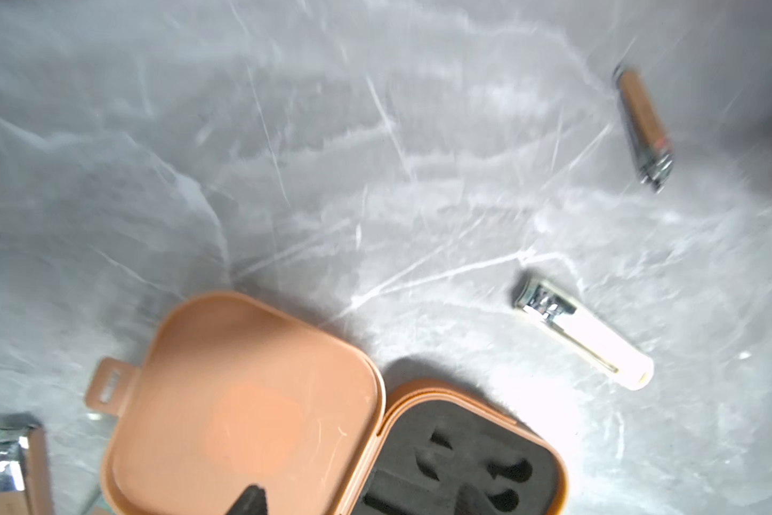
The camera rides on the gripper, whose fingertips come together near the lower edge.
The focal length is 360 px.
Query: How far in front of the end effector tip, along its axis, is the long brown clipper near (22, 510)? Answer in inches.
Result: 1.8in
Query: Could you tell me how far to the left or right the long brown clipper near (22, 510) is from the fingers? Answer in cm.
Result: left by 16.3cm
